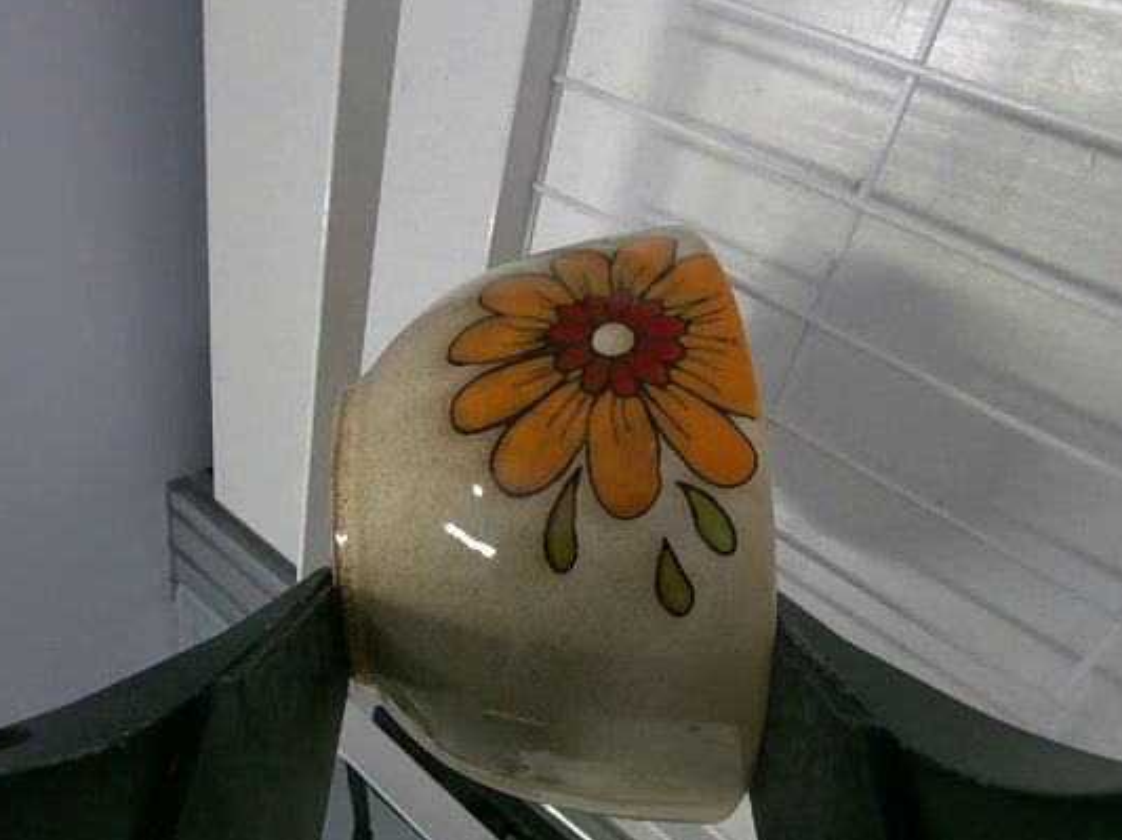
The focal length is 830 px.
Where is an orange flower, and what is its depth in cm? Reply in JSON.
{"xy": [617, 356], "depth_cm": 12.0}
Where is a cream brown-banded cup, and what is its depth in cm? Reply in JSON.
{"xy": [556, 521], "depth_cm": 11.2}
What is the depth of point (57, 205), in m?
0.373
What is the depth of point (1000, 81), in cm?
18.6
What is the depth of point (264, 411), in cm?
41.4
